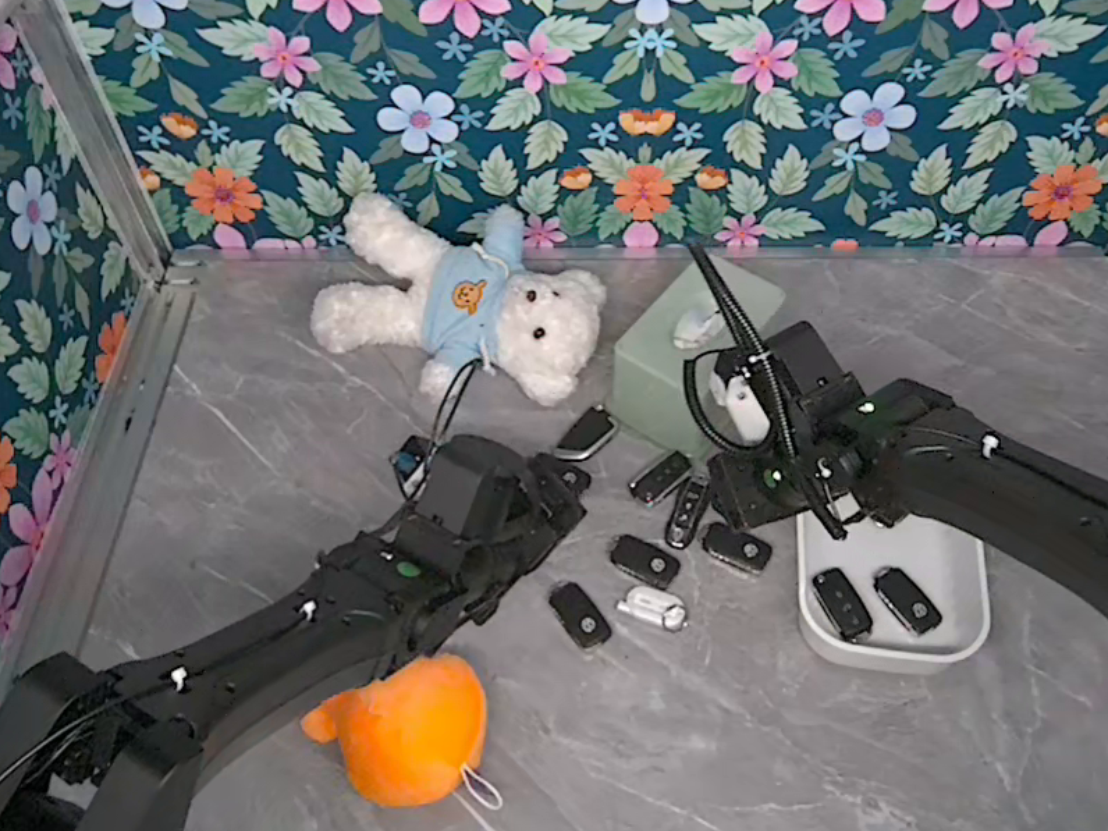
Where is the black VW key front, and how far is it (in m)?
(585, 627), 0.919 m
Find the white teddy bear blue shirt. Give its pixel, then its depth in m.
(480, 309), 1.065 m
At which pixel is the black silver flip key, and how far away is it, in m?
(595, 430), 1.050 m
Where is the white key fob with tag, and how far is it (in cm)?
(668, 611), 93.1 cm
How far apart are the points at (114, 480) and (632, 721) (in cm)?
59.6
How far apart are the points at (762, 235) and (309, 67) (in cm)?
55.5
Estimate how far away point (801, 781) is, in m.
0.849
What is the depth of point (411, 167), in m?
1.164
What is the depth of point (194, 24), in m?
1.026
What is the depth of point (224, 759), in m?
0.501
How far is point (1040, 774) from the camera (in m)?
0.847
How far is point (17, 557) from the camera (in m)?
1.004
